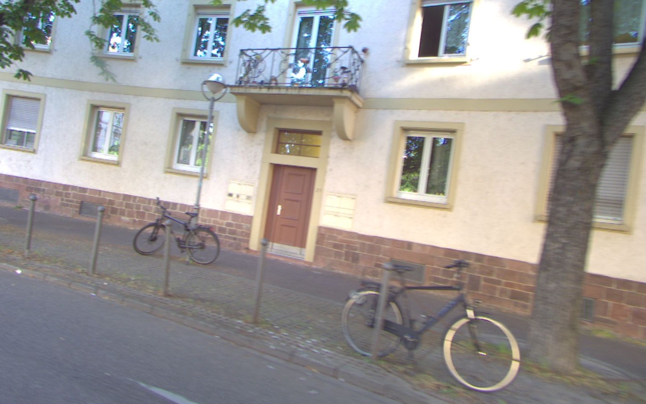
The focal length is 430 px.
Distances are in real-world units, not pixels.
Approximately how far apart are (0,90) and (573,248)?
15743 millimetres

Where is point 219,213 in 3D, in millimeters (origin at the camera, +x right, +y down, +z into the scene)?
(-2775, 294, 11436)

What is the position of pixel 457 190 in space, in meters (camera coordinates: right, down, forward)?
(2.80, -0.24, 9.23)

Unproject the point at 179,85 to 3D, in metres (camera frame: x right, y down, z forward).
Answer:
(-4.09, -3.17, 12.12)

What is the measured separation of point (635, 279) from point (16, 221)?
13.5m

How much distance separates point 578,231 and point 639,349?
351cm

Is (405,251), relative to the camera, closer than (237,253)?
Yes

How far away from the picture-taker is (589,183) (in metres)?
5.02

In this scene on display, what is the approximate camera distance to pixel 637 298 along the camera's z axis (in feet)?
24.8

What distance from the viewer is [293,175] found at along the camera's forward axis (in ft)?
36.5

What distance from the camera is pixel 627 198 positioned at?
788 centimetres

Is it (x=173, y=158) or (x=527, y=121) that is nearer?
(x=527, y=121)

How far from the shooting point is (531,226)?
27.9 feet

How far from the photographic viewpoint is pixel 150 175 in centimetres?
1216

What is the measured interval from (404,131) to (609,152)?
525 cm

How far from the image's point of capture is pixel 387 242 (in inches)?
382

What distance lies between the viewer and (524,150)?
28.6 feet

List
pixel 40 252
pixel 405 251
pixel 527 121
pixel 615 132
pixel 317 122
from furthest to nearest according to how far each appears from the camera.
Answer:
pixel 317 122 → pixel 405 251 → pixel 527 121 → pixel 40 252 → pixel 615 132

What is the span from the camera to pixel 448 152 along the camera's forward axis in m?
9.97

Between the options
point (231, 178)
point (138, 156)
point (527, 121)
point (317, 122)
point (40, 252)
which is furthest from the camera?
point (138, 156)

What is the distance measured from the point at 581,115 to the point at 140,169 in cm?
1095

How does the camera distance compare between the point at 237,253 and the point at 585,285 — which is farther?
the point at 237,253

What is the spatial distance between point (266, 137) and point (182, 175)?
2666 millimetres
